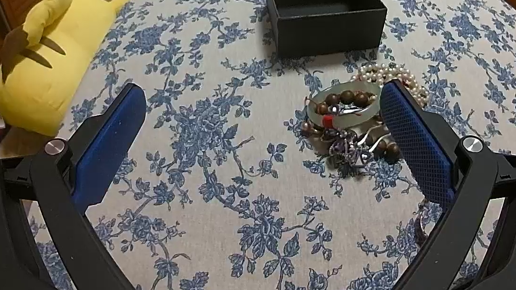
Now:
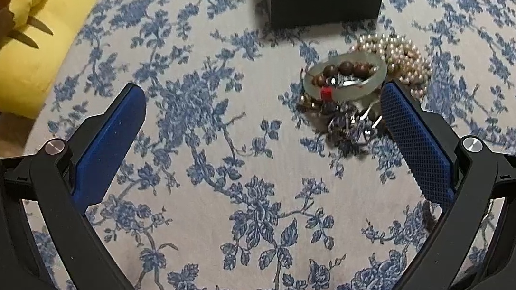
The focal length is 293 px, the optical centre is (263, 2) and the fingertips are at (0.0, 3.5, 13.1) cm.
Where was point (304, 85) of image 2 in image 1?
[307, 112]
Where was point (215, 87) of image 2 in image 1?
[226, 112]
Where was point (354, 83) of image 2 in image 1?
[353, 111]
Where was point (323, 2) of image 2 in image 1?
[327, 34]
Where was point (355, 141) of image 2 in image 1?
[353, 163]
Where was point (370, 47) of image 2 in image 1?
[370, 76]
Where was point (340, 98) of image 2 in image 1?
[340, 125]
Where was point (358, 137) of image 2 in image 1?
[355, 160]
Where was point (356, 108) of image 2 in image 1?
[355, 133]
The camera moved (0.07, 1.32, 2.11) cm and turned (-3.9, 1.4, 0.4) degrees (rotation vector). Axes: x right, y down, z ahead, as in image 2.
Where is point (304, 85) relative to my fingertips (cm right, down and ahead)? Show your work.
Match in image 1: (307, 112)
Lens distortion: small
With the camera's turn undone = (307, 112) rotated by (3.9, -1.4, -0.4) degrees = (299, 89)
Disparity in x = 299 - 304 = -5 px, too small to triangulate
Estimated depth ≈ 22.9 cm
Right of the camera ≈ 3.3 cm
Down from the camera ≈ 6.7 cm
From the fingertips = (right, down, depth) - fingertips = (3.3, 6.7, 22.9) - (0.0, 3.5, 13.1) = (3.3, 3.2, 9.8) cm
Between the fingers? no
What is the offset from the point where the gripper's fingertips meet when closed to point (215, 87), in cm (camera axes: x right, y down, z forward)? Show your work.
Match in image 1: (226, 112)
Lens distortion: small
With the camera's turn undone = (226, 112) rotated by (3.9, -1.4, -0.4) degrees = (220, 90)
Disparity in x = 220 - 215 = 5 px, too small to triangulate
Estimated depth ≈ 25.0 cm
Right of the camera ≈ -4.3 cm
Down from the camera ≈ 7.5 cm
From the fingertips = (right, down, depth) - fingertips = (-4.3, 7.5, 25.0) - (0.0, 3.5, 13.1) = (-4.3, 4.0, 11.9) cm
Between the fingers? no
